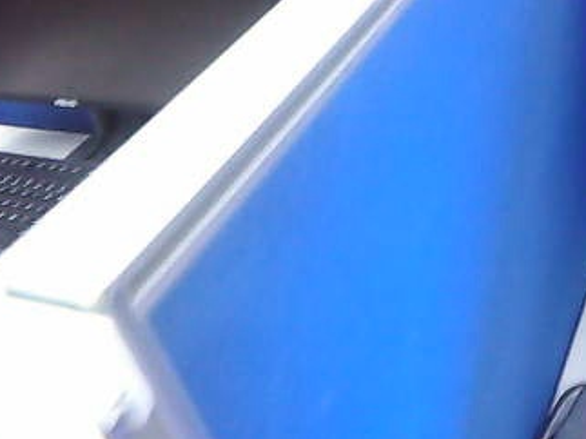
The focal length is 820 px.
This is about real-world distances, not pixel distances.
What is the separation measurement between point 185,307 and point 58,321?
0.118ft

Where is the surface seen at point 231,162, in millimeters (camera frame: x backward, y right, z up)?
(-258, -19, 18)

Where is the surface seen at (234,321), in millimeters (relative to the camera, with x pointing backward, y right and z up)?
(-275, -19, -34)

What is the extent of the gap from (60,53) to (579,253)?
55.7cm

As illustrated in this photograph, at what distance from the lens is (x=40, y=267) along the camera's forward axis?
23.5cm

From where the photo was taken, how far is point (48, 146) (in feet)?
3.98

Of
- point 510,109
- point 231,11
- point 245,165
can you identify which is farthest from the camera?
point 231,11

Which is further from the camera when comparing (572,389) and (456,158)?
(572,389)

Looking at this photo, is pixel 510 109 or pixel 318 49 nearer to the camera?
pixel 318 49

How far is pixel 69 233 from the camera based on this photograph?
24.5 cm

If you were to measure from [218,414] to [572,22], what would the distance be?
46.6 centimetres

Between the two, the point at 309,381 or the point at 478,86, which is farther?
the point at 478,86

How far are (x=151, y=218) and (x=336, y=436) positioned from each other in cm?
15.4

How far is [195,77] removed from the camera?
0.81m

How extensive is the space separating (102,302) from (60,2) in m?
0.67

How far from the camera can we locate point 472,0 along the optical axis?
1.391 feet

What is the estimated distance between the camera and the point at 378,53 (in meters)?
0.34

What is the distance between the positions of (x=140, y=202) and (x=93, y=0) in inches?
23.85

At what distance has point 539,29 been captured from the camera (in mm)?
541

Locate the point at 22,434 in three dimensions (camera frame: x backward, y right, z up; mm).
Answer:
(-814, -249, -200)

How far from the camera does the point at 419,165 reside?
392 millimetres

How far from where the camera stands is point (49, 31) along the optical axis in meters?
0.86

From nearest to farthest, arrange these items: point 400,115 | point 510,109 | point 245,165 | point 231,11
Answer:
point 245,165 → point 400,115 → point 510,109 → point 231,11
